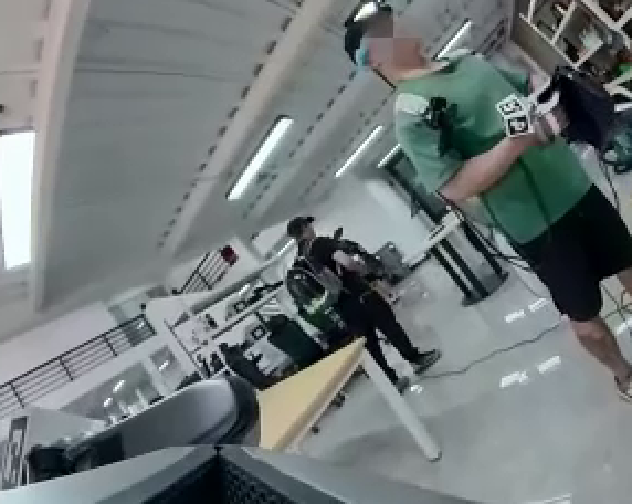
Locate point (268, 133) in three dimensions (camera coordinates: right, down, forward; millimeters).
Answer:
(-436, -1186, 3274)

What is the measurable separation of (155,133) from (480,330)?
10.265 feet

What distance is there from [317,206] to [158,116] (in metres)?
3.39

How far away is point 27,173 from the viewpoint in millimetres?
1323

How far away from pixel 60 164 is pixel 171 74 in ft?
3.41

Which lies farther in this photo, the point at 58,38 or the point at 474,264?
the point at 474,264

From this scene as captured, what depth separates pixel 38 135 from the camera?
1431 millimetres

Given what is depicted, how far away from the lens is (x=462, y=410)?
1.93 meters

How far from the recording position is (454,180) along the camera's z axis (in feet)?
3.42

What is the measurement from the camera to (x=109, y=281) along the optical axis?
140.91 inches

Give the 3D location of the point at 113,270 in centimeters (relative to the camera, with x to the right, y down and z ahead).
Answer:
(-249.1, 21.5, 365.8)

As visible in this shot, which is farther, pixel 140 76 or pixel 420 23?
pixel 420 23

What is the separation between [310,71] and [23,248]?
10.599ft

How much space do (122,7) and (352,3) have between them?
7.516 feet

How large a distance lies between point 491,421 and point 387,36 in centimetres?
181.3

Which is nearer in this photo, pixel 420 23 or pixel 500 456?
pixel 500 456

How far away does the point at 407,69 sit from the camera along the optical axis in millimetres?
1091

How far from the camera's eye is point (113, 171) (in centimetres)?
240.9

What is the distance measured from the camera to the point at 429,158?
1034 mm

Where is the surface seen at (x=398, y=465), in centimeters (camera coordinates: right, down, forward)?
(53.8, 121.0, 179.1)

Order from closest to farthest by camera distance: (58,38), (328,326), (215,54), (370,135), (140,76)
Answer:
(58,38), (140,76), (215,54), (328,326), (370,135)

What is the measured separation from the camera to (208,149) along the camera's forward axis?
3.26m

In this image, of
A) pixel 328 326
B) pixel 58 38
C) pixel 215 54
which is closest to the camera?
pixel 58 38
